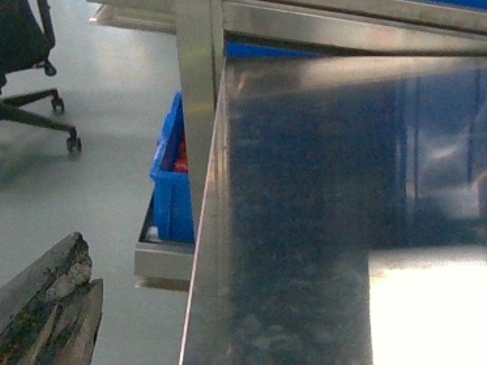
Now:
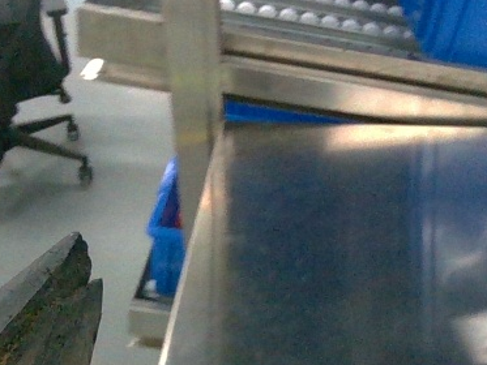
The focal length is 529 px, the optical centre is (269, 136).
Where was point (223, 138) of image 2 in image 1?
[228, 72]
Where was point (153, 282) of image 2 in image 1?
[155, 228]
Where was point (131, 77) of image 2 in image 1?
[135, 21]
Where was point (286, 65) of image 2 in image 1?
[282, 5]
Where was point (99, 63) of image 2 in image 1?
[106, 8]
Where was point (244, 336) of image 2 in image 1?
[269, 206]
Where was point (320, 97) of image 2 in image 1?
[315, 32]
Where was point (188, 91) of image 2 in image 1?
[194, 28]
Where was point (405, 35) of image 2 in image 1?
out of view
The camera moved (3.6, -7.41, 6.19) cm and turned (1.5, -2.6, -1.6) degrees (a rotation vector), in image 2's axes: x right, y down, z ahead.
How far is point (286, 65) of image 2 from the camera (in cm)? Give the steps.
In image 1: (282, 5)
Lens distortion: small
Without the rotation = (282, 5) rotated by (-1.5, 2.6, 1.6) degrees = (309, 20)
Shift in y = 20 - 65 = -45 px
Pixels from centre = 20 - 136 = -116 px
Depth = (focal length * move down - pixels from centre * move ahead) / shift = (529 * (-7.41) - (-116) * 6.19) / (-45) = (-3919.89 - (-718.04)) / (-45) = -3201.85 / (-45) = 71.2 cm
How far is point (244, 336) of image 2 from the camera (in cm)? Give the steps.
In image 1: (269, 206)
Lens distortion: small
Without the rotation = (269, 206) rotated by (-1.5, 2.6, 1.6) degrees = (291, 221)
Shift in y = 221 - 336 = -115 px
Pixels from centre = 221 - 136 = 85 px
Depth = (focal length * move down - pixels from centre * move ahead) / shift = (529 * (-7.41) - 85 * 6.19) / (-115) = (-3919.89 - 526.15) / (-115) = -4446.04 / (-115) = 38.7 cm
